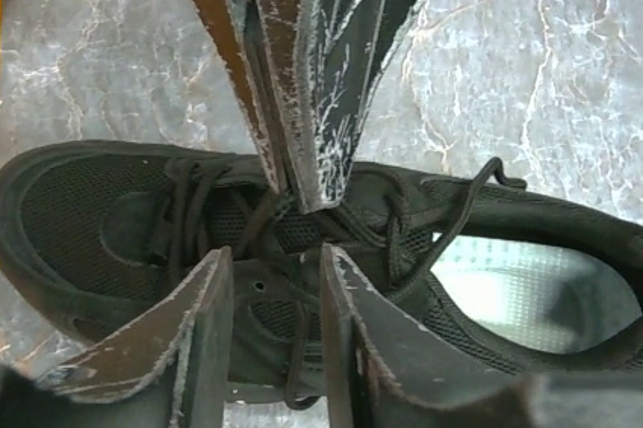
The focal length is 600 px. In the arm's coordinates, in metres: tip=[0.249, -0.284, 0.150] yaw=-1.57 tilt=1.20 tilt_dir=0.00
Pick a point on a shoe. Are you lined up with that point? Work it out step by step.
Shoe: pixel (531, 280)
Spot straight below the gripper: (279, 293)
Offset right in the image: about 0.101 m
Offset up in the image: about 0.010 m
Image right, in the arm's axes = (cos(yaw), sin(yaw)) = (cos(-1.57), sin(-1.57)) = (0.001, -1.000)
Image up, in the arm's axes = (-sin(yaw), cos(yaw)) = (1.000, 0.001)
Move = offset right * image right + offset up * image up = 0.101 * (0.001, -1.000) + 0.010 * (1.000, 0.001) = (0.010, -0.101) m
Target = tip + move = (0.249, -0.284) + (0.010, -0.101) = (0.259, -0.385) m
Distance to move = sqrt(0.010^2 + (-0.101)^2) = 0.101 m
Lined up (within 0.02 m)? 0.101 >= 0.02, so no
